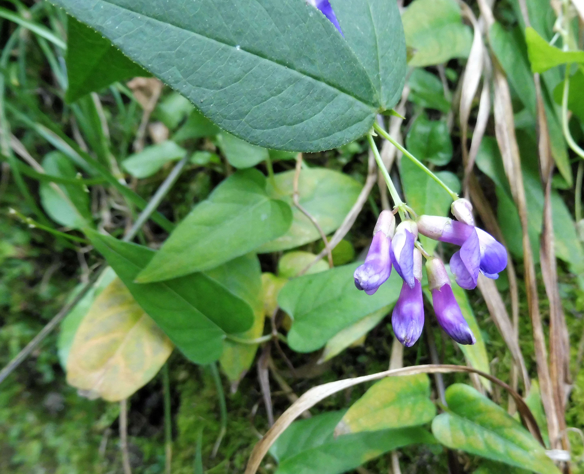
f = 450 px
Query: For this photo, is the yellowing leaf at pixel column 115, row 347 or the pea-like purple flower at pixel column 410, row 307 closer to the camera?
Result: the pea-like purple flower
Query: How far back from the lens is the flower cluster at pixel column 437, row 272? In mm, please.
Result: about 100 millimetres
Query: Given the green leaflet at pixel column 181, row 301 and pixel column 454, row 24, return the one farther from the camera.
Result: pixel column 454, row 24
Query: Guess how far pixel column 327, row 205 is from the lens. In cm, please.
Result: about 14.7 centimetres
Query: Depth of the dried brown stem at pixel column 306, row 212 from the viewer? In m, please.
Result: about 0.140 metres
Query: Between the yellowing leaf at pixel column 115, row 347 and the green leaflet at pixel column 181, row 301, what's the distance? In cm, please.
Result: about 2.9 centimetres
